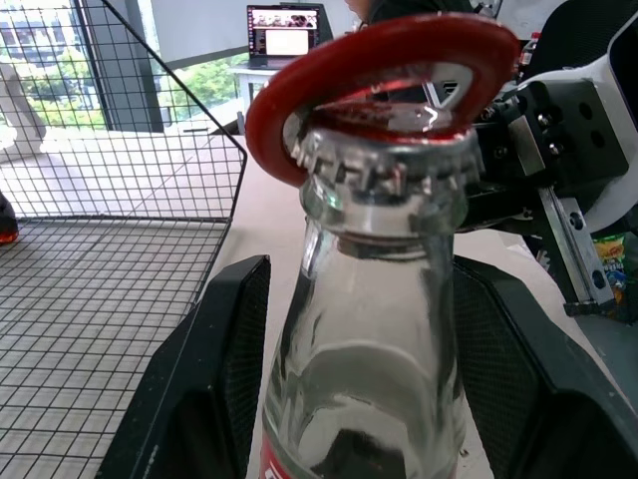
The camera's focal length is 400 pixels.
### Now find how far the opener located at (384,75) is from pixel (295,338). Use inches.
Just about 2.1 inches.

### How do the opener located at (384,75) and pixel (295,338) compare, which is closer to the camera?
The opener located at (384,75), I think.

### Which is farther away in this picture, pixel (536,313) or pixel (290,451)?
Probably pixel (290,451).

